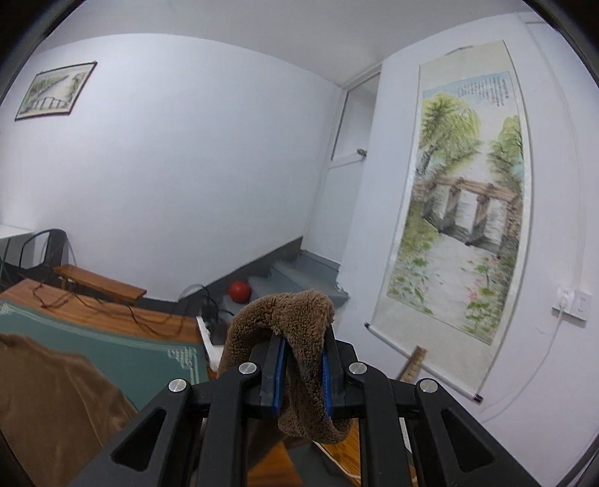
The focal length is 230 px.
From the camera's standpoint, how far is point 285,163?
213.2 centimetres

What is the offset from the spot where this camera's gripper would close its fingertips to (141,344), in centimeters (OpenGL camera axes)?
(-42.1, -17.0, -32.9)

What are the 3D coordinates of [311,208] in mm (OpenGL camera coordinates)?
(92, 604, -2401)

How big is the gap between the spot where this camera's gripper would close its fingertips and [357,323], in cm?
137.5

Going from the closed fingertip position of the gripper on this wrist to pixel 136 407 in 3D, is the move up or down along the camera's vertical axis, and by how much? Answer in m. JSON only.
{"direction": "down", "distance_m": 0.223}

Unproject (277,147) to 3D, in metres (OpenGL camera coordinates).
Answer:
(-0.256, 1.164, -2.044)

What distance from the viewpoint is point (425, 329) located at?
962mm

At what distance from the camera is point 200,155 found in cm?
171.6

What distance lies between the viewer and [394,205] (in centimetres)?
130.2

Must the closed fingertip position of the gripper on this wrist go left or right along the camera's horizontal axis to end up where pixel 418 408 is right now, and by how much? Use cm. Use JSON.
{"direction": "right", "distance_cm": 3.7}

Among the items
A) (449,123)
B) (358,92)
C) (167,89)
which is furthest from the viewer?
(358,92)

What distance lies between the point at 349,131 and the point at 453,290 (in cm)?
206.8

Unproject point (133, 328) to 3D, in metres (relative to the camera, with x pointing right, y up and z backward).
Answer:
(-0.495, -0.185, -0.516)

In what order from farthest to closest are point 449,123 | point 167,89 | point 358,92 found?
point 358,92, point 167,89, point 449,123

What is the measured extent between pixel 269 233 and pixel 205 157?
3.200 ft

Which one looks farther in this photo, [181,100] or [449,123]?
[181,100]

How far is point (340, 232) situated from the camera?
1876 mm

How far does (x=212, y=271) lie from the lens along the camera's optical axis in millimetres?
2035

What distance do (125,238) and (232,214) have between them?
1032 mm

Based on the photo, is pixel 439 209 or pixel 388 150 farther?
pixel 388 150

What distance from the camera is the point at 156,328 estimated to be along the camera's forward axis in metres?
0.566

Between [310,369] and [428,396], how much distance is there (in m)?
0.050

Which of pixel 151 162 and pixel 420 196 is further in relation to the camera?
pixel 151 162

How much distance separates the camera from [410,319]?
3.475ft

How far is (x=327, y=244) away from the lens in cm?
201.4

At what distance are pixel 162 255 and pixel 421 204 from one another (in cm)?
201.5

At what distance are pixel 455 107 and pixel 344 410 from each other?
1514mm
